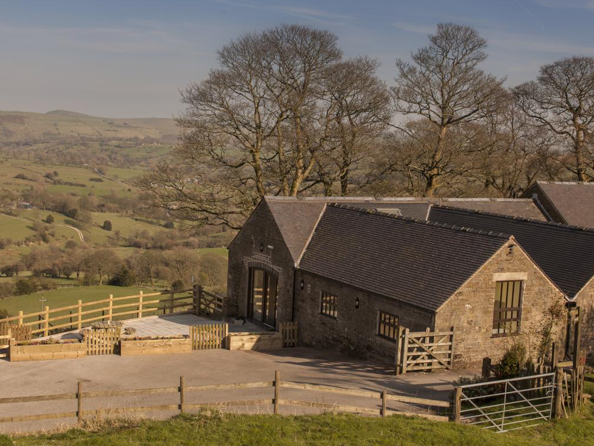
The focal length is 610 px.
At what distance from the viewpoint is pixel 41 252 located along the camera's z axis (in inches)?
2914

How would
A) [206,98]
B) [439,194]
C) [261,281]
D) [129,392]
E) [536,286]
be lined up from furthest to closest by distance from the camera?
[439,194]
[206,98]
[261,281]
[536,286]
[129,392]

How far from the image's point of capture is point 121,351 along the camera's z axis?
70.8ft

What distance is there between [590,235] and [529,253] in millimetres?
2409

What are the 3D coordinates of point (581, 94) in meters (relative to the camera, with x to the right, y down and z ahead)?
(20.35, -9.17, 42.89)

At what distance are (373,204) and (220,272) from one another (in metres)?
36.1

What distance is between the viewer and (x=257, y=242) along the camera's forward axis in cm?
2717

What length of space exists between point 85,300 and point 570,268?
37872mm

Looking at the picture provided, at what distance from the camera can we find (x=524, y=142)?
151 ft

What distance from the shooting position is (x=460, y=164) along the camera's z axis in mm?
39670

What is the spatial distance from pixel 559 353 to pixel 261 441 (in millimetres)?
13108

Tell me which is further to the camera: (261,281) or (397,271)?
(261,281)

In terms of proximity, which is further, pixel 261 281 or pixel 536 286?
pixel 261 281

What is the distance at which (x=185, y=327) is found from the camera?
26.4 metres

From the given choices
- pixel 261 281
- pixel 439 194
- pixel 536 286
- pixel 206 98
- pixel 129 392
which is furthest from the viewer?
pixel 439 194

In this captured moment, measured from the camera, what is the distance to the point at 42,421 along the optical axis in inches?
544

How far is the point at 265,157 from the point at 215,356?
16275mm

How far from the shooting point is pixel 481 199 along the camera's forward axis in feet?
110

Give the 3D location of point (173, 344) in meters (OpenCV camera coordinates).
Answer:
(-4.48, 4.42, 22.21)

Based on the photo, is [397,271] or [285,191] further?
[285,191]

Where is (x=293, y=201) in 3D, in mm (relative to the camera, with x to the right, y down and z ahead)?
(-156, -978, 27426)

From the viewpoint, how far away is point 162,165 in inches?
1340

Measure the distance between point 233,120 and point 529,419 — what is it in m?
23.7
